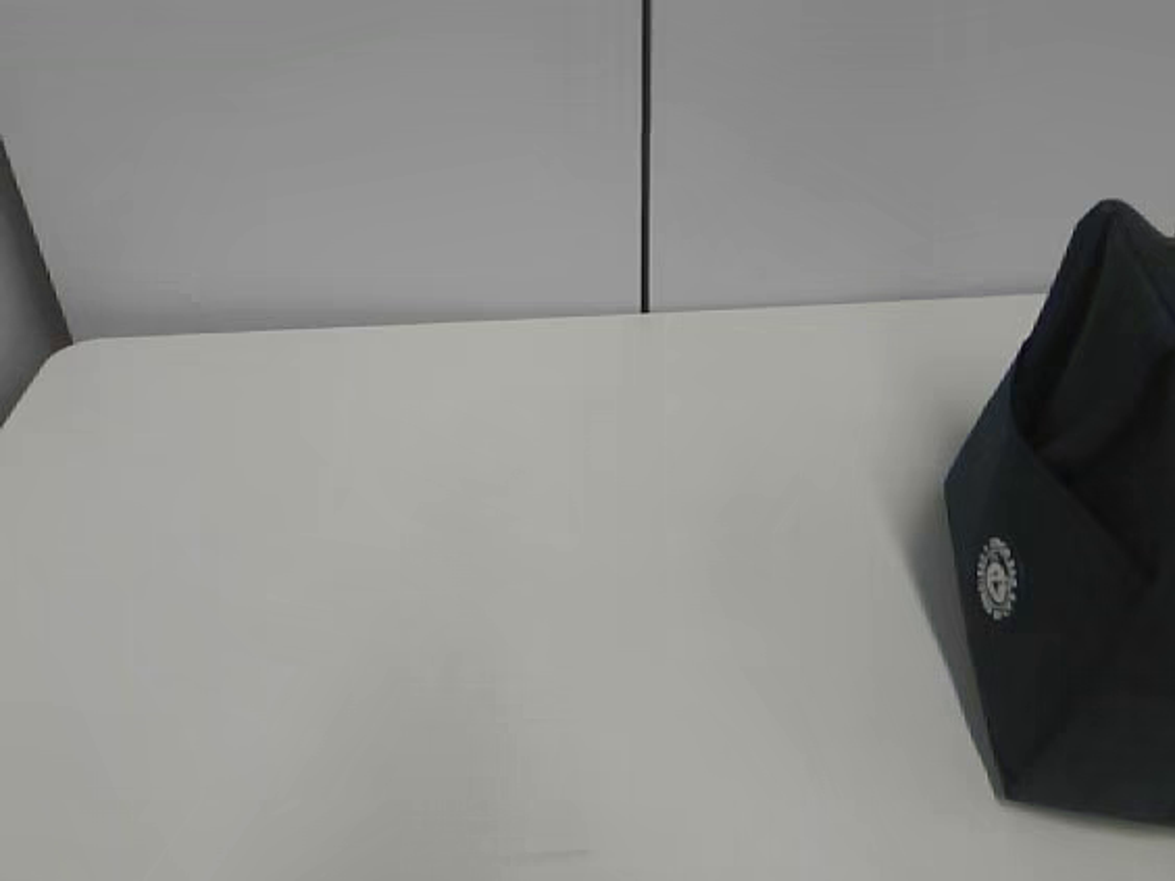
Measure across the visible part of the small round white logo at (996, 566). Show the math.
Physical span ≈ 3.3 cm
Opposite edges: (996, 538), (996, 619)
Span in the image = 619 - 538 = 81 px
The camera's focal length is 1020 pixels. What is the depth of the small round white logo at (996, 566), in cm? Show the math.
Depth = focal length * physical span / span in the image = 1020 * 3.3 / 81 = 41.6 cm
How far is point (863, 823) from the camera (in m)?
0.395
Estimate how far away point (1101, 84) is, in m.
0.663
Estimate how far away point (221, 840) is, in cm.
38.3
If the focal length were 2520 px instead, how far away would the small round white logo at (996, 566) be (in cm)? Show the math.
Depth = focal length * physical span / span in the image = 2520 * 3.3 / 81 = 102.7 cm
